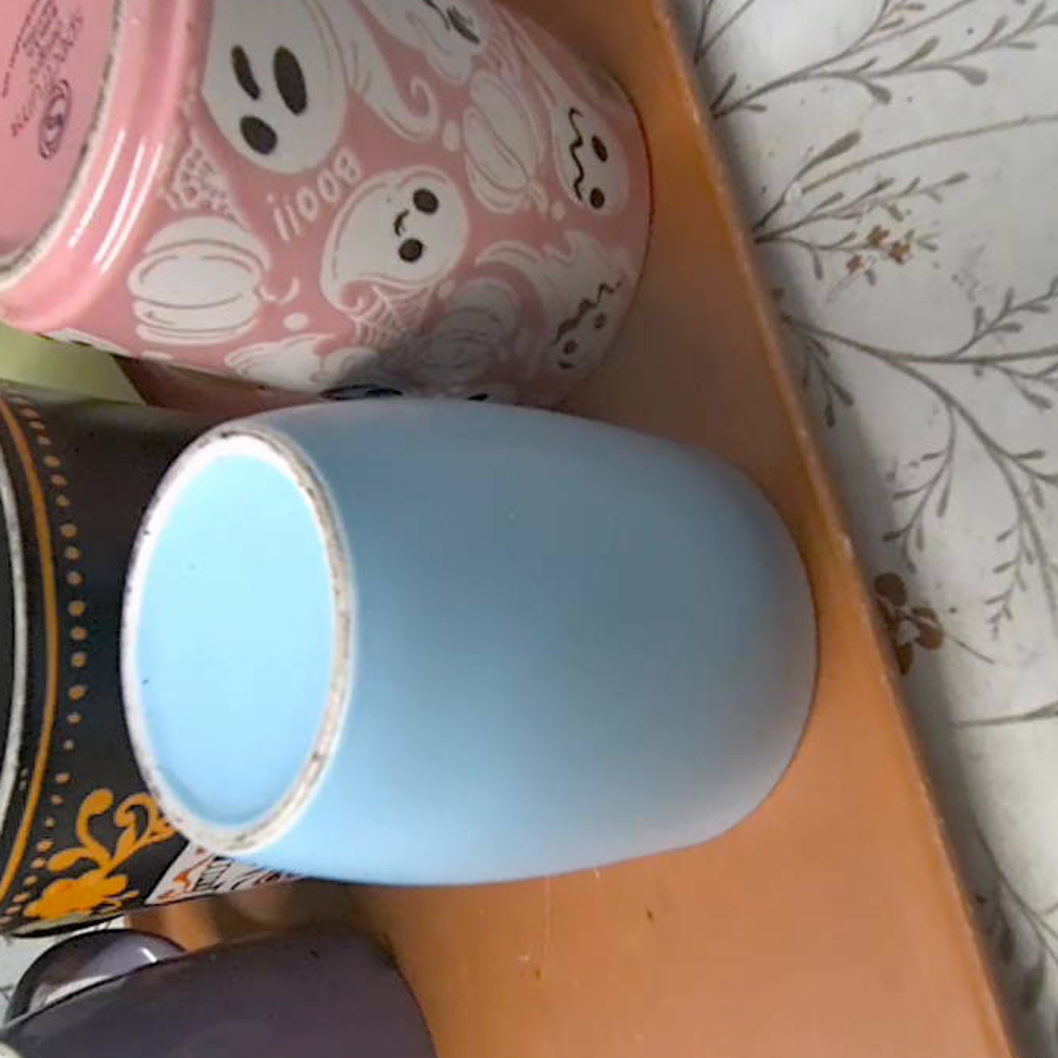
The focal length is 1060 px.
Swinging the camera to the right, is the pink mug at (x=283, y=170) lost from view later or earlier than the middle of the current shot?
earlier
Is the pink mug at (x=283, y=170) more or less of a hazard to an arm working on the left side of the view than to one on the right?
more
